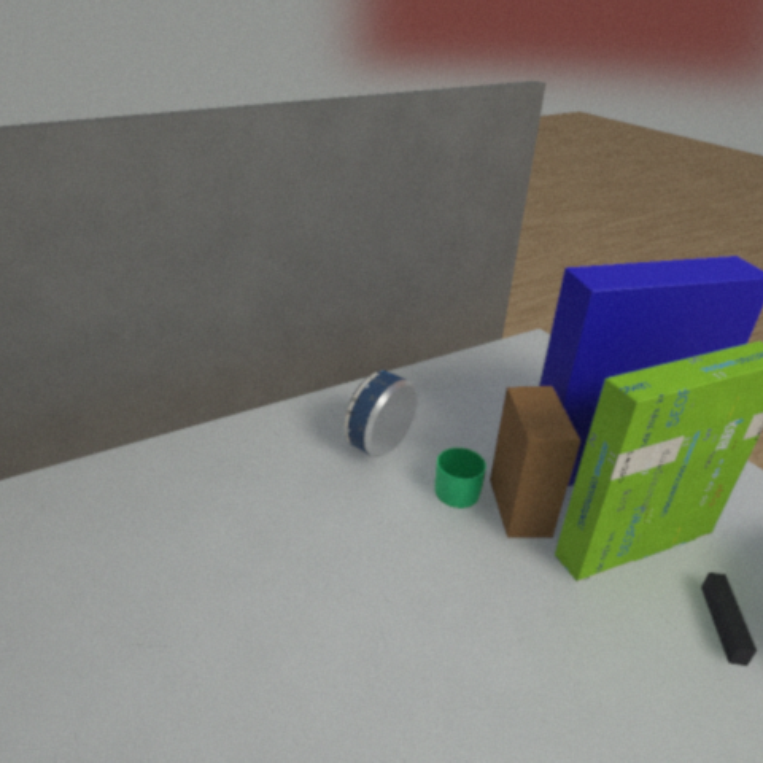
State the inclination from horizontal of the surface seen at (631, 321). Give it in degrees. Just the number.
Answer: 90
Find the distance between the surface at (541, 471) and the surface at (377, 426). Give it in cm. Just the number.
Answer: 16.2
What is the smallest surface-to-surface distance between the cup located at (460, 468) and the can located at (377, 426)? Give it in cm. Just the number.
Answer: 5.9
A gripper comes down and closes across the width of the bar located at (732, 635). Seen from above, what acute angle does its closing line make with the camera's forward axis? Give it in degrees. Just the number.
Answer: 83
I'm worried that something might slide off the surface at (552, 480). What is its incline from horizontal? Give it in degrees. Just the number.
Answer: 90
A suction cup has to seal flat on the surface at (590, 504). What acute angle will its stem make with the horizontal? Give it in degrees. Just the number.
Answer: 0
